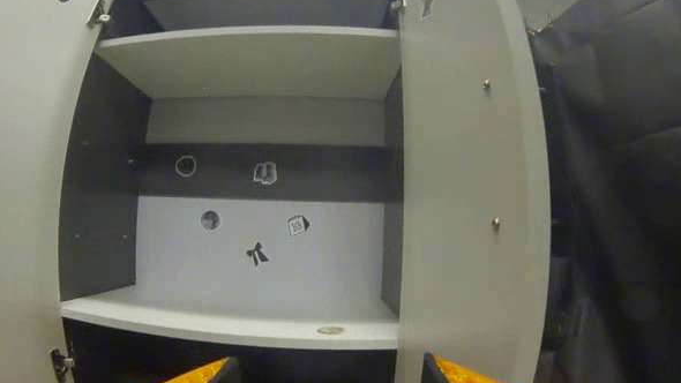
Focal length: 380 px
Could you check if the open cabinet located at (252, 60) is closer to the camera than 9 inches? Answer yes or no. No
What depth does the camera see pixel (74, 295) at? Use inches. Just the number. 16.6
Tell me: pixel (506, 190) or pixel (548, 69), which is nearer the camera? pixel (506, 190)
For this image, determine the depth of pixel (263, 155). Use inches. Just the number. 27.2
